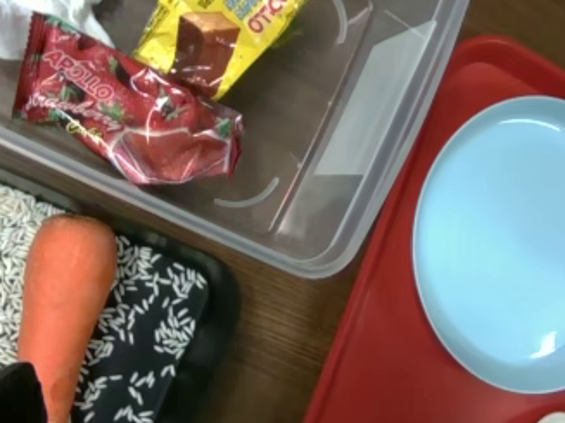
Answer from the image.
Relative to the jaws, the side-to-side position of the red wrapper at 166,133 is 0.070 metres to the left.
Relative to the jaws, the side-to-side position of the light blue bowl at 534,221 is 0.143 metres to the right.
Relative to the jaws, the side-to-side position of the yellow wrapper at 232,2 is 0.042 metres to the left.
The fingertips would come level with the yellow wrapper at 232,2 after a forward move of 0.218 metres.
For the fingertips to be even with the light blue bowl, the arm must advance 0.255 metres.
